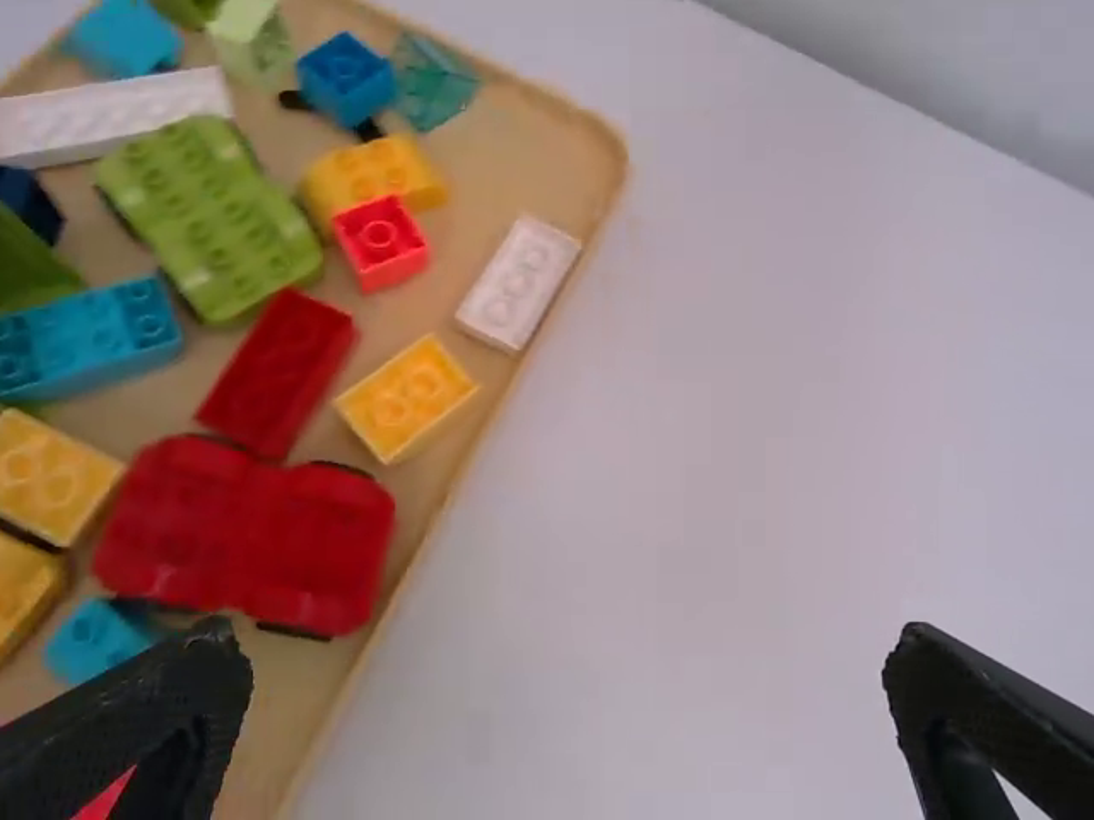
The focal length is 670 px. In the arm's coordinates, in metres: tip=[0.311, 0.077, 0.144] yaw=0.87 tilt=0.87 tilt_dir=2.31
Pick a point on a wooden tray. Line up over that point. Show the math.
Wooden tray: pixel (597, 151)
Where the gripper would land: (493, 682)
Error right in the picture: about 0.043 m
Error up in the picture: about 0.255 m
Picture right, in the arm's axes = (cos(yaw), sin(yaw)) = (cos(0.87), sin(0.87)) = (0.645, 0.764)
Picture up, in the arm's axes = (-sin(yaw), cos(yaw)) = (-0.764, 0.645)
Move = error right * picture right + error up * picture up = 0.043 * (0.645, 0.764) + 0.255 * (-0.764, 0.645) = (-0.167, 0.197) m
Target = tip + move = (0.311, 0.077) + (-0.167, 0.197) = (0.144, 0.274) m
Length of the move = sqrt((-0.167)^2 + 0.197^2) = 0.258 m
Lined up before moving (within 0.02 m)? 0.258 >= 0.02, so no
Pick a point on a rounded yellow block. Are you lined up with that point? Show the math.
Rounded yellow block: pixel (373, 176)
Where the gripper would land: (493, 682)
Error right in the picture: about -0.063 m
Error up in the picture: about 0.208 m
Picture right, in the arm's axes = (cos(yaw), sin(yaw)) = (cos(0.87), sin(0.87)) = (0.645, 0.764)
Picture up, in the arm's axes = (-sin(yaw), cos(yaw)) = (-0.764, 0.645)
Move = error right * picture right + error up * picture up = -0.063 * (0.645, 0.764) + 0.208 * (-0.764, 0.645) = (-0.200, 0.086) m
Target = tip + move = (0.311, 0.077) + (-0.200, 0.086) = (0.111, 0.163) m
Length of the move = sqrt((-0.200)^2 + 0.086^2) = 0.218 m
Lined up (within 0.02 m)? 0.218 >= 0.02, so no
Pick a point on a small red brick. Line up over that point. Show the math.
Small red brick: pixel (380, 243)
Where the gripper would land: (493, 682)
Error right in the picture: about -0.058 m
Error up in the picture: about 0.179 m
Picture right, in the arm's axes = (cos(yaw), sin(yaw)) = (cos(0.87), sin(0.87)) = (0.645, 0.764)
Picture up, in the arm's axes = (-sin(yaw), cos(yaw)) = (-0.764, 0.645)
Move = error right * picture right + error up * picture up = -0.058 * (0.645, 0.764) + 0.179 * (-0.764, 0.645) = (-0.174, 0.071) m
Target = tip + move = (0.311, 0.077) + (-0.174, 0.071) = (0.137, 0.148) m
Length of the move = sqrt((-0.174)^2 + 0.071^2) = 0.188 m
Lined up before moving (within 0.02 m)? 0.188 >= 0.02, so no
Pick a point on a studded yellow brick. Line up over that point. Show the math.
Studded yellow brick: pixel (405, 397)
Where the gripper would land: (493, 682)
Error right in the picture: about -0.040 m
Error up in the picture: about 0.103 m
Picture right, in the arm's axes = (cos(yaw), sin(yaw)) = (cos(0.87), sin(0.87)) = (0.645, 0.764)
Picture up, in the arm's axes = (-sin(yaw), cos(yaw)) = (-0.764, 0.645)
Move = error right * picture right + error up * picture up = -0.040 * (0.645, 0.764) + 0.103 * (-0.764, 0.645) = (-0.104, 0.036) m
Target = tip + move = (0.311, 0.077) + (-0.104, 0.036) = (0.207, 0.113) m
Length of the move = sqrt((-0.104)^2 + 0.036^2) = 0.110 m
Lined up before moving (within 0.02 m)? 0.110 >= 0.02, so no
